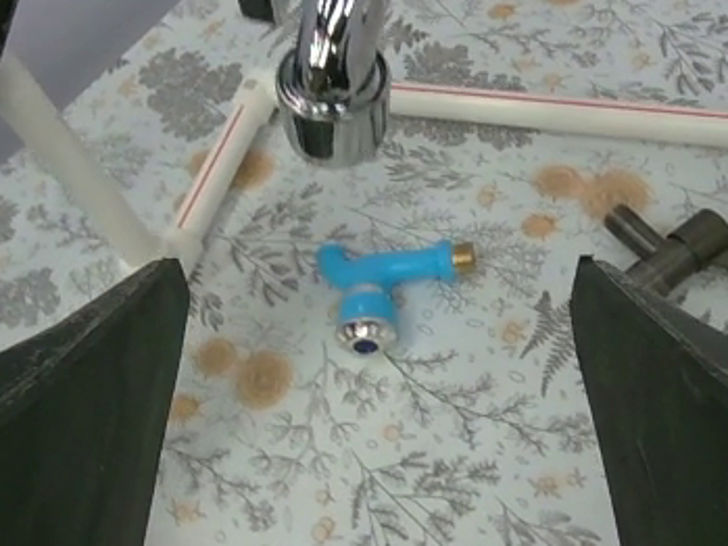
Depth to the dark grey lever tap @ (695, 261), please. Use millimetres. 485 millimetres
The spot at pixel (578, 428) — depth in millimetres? 474 millimetres
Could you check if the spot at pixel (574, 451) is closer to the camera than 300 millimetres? no
